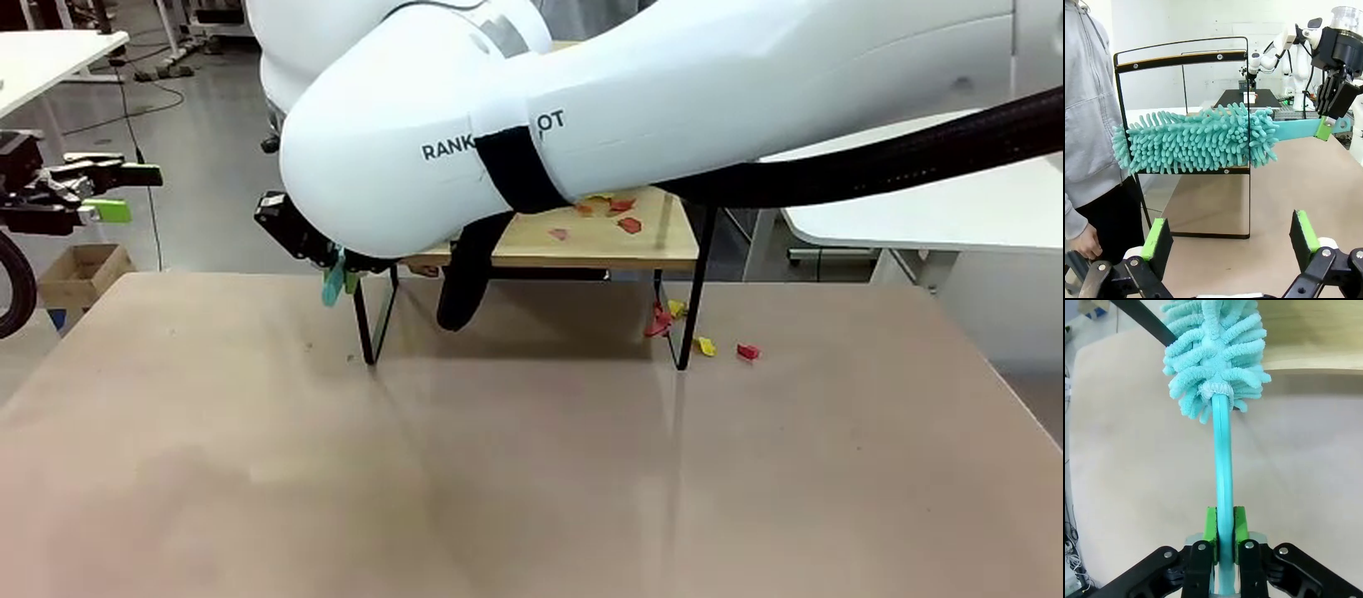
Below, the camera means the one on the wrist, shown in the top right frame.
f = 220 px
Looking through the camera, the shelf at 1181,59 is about 30.4 cm away.
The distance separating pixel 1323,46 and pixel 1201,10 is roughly 344.6 cm.
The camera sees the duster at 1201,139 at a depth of 31.1 cm.
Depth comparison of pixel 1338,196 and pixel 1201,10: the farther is pixel 1201,10.
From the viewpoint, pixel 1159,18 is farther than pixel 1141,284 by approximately 263.5 cm.
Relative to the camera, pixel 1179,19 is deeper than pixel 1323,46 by 284.1 cm.
